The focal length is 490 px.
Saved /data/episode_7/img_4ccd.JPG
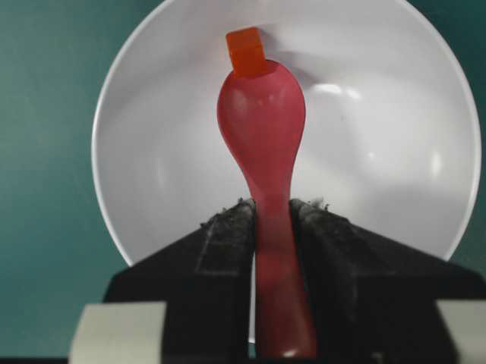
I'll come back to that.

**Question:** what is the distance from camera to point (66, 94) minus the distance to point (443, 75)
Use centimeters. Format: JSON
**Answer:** {"answer_cm": 7.8}

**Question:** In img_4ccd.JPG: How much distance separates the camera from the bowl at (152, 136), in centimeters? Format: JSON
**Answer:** {"answer_cm": 23.1}

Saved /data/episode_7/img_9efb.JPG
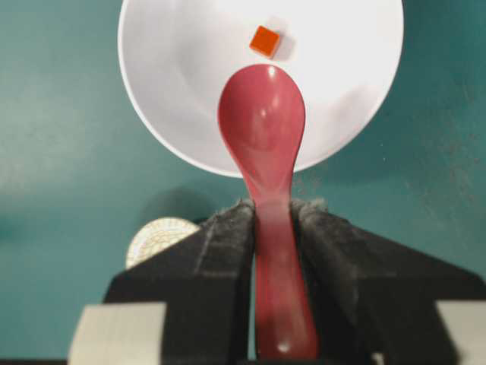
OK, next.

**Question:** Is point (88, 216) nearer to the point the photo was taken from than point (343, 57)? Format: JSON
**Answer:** {"answer": false}

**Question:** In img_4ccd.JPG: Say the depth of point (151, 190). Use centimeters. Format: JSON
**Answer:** {"answer_cm": 22.9}

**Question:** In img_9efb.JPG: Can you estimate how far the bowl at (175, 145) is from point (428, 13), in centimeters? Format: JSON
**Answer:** {"answer_cm": 17.7}

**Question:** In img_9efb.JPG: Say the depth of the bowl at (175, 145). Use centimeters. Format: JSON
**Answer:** {"answer_cm": 26.7}

